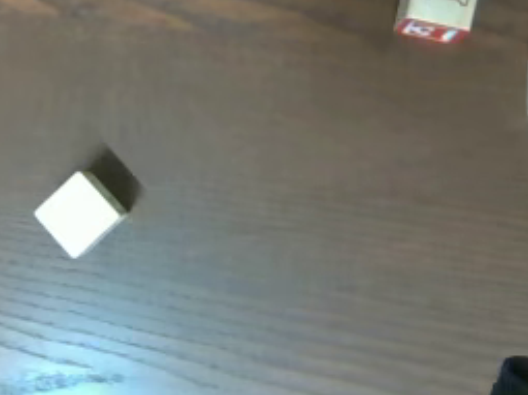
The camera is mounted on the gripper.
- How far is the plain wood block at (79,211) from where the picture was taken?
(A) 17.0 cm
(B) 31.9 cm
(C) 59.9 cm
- B
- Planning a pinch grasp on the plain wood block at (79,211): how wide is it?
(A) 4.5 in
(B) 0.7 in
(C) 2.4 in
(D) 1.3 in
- D
